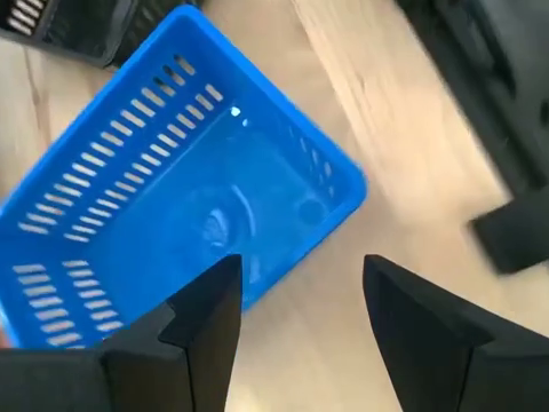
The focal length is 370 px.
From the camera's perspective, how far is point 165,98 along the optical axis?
17.6 cm

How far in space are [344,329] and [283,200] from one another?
0.067 m

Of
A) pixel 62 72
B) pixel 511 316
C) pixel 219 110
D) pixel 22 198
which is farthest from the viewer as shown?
pixel 62 72

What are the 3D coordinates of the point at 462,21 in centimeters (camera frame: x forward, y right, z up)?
(15.6, 7.9, 7.8)

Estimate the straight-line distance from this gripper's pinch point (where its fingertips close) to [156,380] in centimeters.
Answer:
6.8

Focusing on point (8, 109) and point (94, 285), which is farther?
point (8, 109)

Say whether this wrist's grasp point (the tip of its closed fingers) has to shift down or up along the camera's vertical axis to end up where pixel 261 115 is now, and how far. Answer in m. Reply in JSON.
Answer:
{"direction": "up", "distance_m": 0.062}

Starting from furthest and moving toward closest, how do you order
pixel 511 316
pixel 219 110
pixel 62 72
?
pixel 62 72 > pixel 219 110 > pixel 511 316

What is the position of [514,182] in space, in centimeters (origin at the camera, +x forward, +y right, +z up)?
(15.6, 10.1, 1.0)

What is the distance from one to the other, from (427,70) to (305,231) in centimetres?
9.5

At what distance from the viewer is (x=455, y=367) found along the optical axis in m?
0.062

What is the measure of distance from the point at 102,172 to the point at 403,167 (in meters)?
0.148

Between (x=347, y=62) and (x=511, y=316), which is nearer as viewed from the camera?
(x=511, y=316)

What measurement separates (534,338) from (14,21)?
287 mm

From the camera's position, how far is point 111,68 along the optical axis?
239 mm

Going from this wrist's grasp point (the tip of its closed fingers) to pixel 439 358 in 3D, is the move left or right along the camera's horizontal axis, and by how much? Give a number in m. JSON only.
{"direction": "right", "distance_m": 0.021}

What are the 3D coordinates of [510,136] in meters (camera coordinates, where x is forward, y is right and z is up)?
(0.159, 0.101, 0.030)

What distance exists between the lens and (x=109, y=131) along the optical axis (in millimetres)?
172

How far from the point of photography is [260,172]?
193 millimetres

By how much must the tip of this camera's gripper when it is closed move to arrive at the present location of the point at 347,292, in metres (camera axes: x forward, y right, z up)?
(0.061, 0.024, -0.020)

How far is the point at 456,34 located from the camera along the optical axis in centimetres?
16.4

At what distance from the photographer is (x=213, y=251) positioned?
0.640 feet

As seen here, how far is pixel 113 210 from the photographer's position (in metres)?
0.211

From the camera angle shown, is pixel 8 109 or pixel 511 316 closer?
pixel 511 316

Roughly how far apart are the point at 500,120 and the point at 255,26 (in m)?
0.136

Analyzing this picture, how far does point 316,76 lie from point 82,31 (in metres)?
0.174

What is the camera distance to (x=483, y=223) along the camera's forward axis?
0.496 ft
